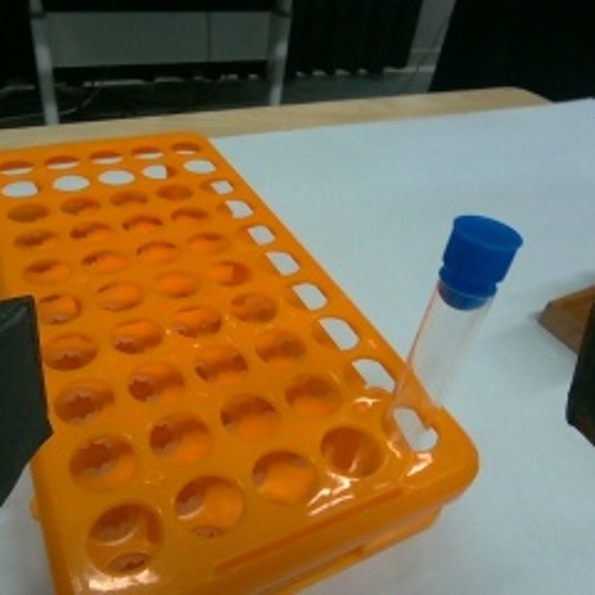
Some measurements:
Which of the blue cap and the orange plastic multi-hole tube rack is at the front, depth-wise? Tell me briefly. It's the blue cap.
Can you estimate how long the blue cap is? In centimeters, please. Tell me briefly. Around 2.3 cm long.
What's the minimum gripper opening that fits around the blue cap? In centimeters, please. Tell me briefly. 1.5 cm or so.
